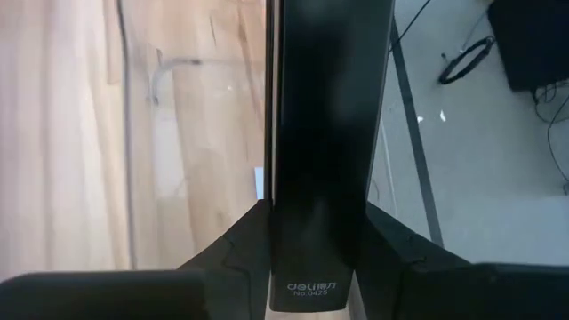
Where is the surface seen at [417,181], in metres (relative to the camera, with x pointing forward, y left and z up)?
(1.417, -0.672, -0.098)

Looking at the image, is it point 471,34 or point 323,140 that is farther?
point 471,34

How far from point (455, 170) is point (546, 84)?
2.970 feet

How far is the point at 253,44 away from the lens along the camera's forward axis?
10.78 inches

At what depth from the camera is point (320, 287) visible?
0.310 feet

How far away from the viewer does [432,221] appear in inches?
55.59

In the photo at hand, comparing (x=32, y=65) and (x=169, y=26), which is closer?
(x=32, y=65)

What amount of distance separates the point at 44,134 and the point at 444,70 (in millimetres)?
1868

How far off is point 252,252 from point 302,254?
0.089 feet

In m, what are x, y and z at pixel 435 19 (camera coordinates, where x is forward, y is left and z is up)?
(1.683, -0.908, 0.844)

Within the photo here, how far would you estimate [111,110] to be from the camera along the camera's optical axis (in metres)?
0.220

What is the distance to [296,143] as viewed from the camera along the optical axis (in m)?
0.077

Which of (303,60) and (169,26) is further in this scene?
(169,26)

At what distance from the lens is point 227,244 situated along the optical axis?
68mm

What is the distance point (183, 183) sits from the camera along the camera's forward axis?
0.231 m

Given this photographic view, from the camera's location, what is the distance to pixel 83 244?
200 millimetres

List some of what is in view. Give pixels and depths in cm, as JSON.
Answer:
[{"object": "black stapler", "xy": [324, 152], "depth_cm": 7.8}]

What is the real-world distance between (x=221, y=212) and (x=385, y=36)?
0.198 meters
